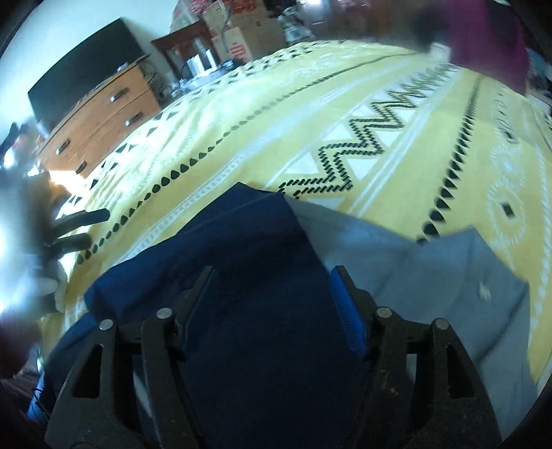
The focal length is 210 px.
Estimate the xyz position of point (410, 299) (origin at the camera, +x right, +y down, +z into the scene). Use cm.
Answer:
(10.9, 6.3, 13.4)

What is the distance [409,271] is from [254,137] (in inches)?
12.38

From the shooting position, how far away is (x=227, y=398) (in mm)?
115

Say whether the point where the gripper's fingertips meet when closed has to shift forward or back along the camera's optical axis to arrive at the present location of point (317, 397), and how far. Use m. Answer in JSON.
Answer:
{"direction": "back", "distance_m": 0.025}

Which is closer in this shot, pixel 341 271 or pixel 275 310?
pixel 341 271

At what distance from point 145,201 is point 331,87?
46.2 centimetres

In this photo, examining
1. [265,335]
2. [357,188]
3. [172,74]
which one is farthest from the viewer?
[172,74]

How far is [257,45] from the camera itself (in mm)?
1084

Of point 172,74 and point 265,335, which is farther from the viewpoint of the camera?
point 172,74

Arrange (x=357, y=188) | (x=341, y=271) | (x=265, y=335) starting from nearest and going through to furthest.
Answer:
1. (x=341, y=271)
2. (x=265, y=335)
3. (x=357, y=188)

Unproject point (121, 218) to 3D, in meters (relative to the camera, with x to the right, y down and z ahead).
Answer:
(-0.272, -0.003, 0.309)

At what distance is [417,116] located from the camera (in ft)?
0.93

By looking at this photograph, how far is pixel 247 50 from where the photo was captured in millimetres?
1064

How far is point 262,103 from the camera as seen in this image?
1.407 ft

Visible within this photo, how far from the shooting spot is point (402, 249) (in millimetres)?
162

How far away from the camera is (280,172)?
283mm

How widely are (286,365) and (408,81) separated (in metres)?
0.63

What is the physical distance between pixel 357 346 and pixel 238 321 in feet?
0.36

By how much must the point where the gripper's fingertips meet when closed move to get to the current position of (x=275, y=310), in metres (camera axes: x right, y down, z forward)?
(0.000, 0.033, 0.024)

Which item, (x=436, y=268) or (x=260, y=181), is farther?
(x=260, y=181)

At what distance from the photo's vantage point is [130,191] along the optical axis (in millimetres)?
348

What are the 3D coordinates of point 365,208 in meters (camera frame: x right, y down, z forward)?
(0.099, -0.013, 0.213)

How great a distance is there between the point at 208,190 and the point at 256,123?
175 mm

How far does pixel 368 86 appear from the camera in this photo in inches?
15.03

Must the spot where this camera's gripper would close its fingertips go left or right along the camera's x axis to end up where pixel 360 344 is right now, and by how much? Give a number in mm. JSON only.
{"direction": "right", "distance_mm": 30}

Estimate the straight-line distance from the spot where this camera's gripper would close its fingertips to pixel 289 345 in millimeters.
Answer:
55

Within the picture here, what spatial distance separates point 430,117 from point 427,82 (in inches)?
9.45
